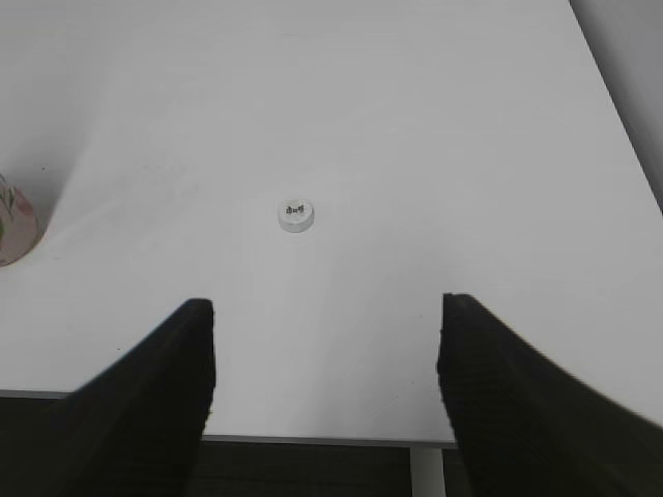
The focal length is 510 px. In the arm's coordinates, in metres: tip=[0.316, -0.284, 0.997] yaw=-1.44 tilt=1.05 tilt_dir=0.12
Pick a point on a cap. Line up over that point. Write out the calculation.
Cap: at (297, 214)
Where the gripper would land: (314, 494)
Offset right in the picture ≈ -0.015 m
Offset up in the picture ≈ 0.204 m
Picture right, in the arm's axes = (cos(yaw), sin(yaw)) = (cos(-1.44), sin(-1.44)) = (0.130, -0.991)
Picture up, in the arm's axes = (-sin(yaw), cos(yaw)) = (0.991, 0.130)
Move = offset right × picture right + offset up × picture up = -0.015 × (0.130, -0.991) + 0.204 × (0.991, 0.130) = (0.200, 0.041) m
Goal = tip + move = (0.316, -0.284) + (0.200, 0.041) = (0.516, -0.243) m
Distance to move = √(0.200² + 0.041²) = 0.204 m
Already lined up (within 0.02 m)? 0.204 ≥ 0.02, so no
